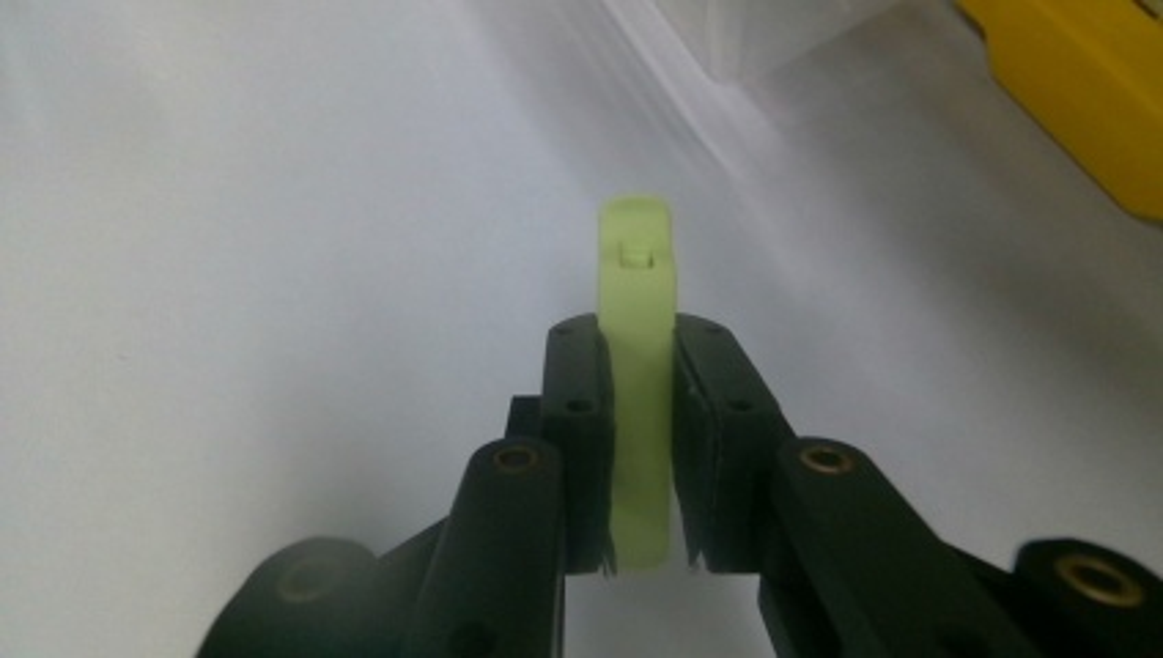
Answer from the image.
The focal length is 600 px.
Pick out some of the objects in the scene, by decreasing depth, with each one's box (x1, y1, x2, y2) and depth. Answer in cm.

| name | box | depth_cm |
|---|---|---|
| yellow plastic object | [960, 0, 1163, 222] | 13.2 |
| yellow plastic object | [598, 197, 678, 570] | 10.1 |

